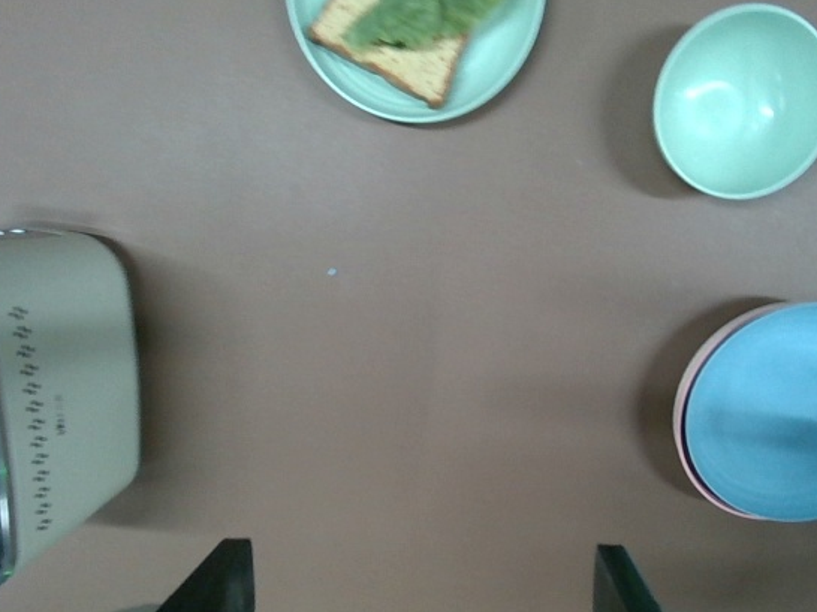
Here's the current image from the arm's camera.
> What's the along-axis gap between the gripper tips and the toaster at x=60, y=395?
0.260 m forward.
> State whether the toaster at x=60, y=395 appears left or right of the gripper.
Left, as far as I can tell.
